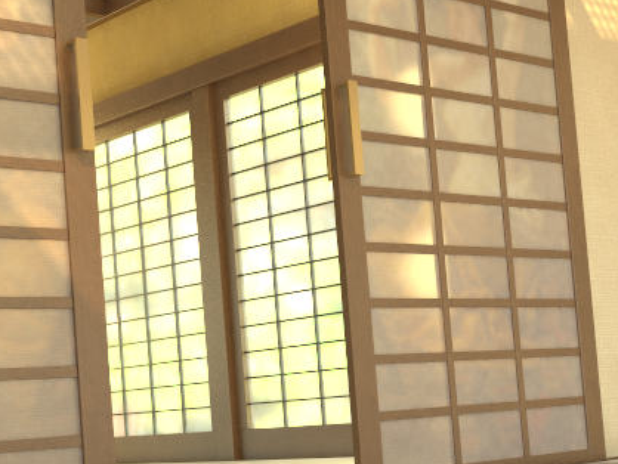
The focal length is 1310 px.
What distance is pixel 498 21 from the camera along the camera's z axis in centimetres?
490

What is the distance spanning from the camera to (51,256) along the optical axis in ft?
11.0

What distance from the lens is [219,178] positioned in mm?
7772

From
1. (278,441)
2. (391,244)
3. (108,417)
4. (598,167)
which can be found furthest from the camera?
(278,441)

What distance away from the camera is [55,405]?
10.8 ft

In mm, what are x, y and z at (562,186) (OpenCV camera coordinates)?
(938, -162, 5028)

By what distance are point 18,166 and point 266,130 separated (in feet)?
14.0

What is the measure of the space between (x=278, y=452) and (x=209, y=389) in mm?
687

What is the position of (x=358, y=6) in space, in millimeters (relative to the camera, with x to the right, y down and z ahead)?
(155, -728, 4363)

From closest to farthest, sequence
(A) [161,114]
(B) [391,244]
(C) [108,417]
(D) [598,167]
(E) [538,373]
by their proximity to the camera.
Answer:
(C) [108,417] < (B) [391,244] < (E) [538,373] < (D) [598,167] < (A) [161,114]

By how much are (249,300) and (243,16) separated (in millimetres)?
1638

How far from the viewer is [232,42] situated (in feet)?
25.4

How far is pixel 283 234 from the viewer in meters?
7.41

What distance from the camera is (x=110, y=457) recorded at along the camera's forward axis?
3.38 m

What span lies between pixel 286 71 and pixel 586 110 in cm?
239

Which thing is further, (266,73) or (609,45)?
(266,73)

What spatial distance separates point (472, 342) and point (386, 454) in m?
0.59

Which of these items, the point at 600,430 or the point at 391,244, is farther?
the point at 600,430

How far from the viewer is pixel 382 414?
415 cm

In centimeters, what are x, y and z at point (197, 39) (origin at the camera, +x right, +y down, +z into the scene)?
(-68, -116, 797)

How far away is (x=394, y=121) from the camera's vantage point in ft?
14.5

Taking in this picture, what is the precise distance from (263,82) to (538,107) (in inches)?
110
